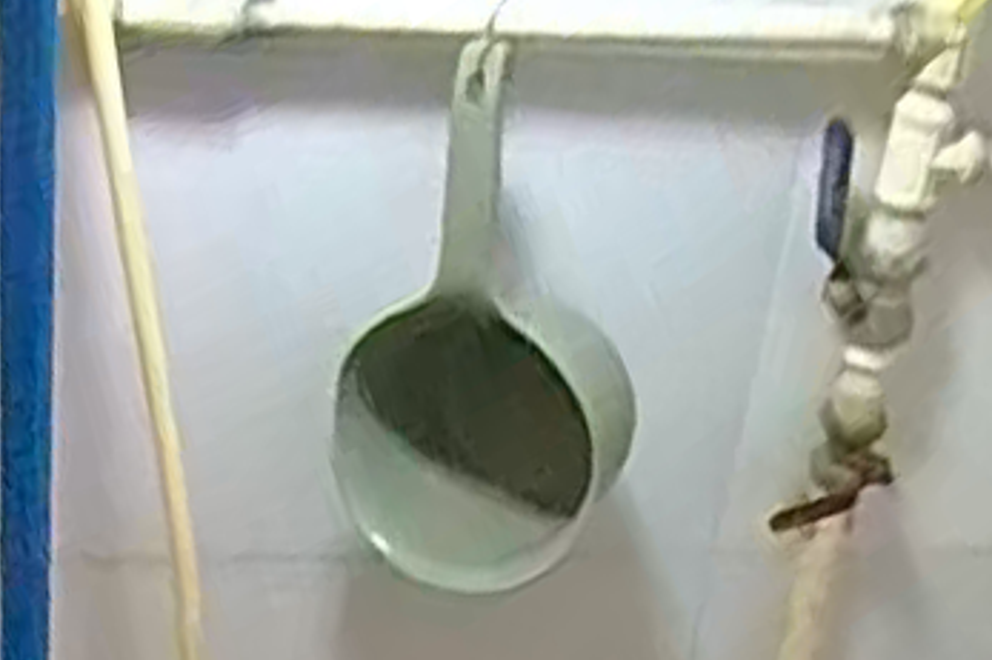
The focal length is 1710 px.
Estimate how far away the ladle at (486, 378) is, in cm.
81.7
